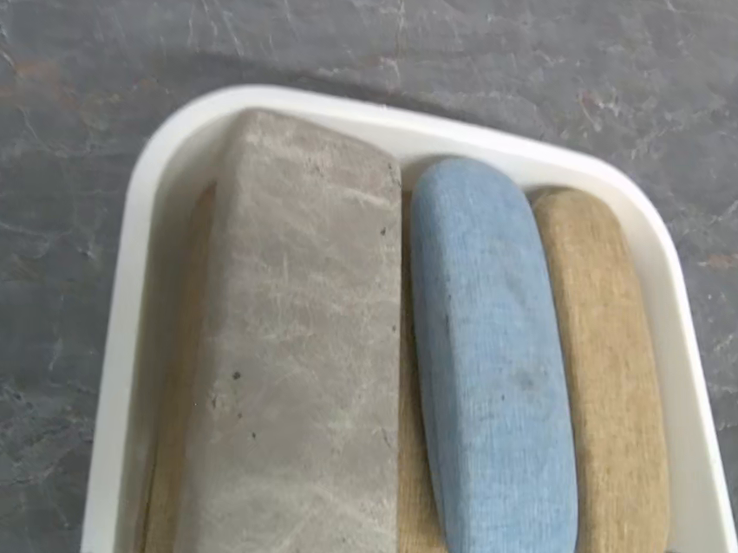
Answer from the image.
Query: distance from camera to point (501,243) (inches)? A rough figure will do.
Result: ~9 in
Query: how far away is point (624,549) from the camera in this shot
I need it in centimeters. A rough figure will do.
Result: ~24 cm
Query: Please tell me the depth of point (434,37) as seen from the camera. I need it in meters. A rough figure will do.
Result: ~0.35 m
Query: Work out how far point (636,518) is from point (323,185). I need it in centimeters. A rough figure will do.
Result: ~18 cm
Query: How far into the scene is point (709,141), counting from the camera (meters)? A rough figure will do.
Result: ~0.43 m
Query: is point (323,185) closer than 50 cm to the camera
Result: yes
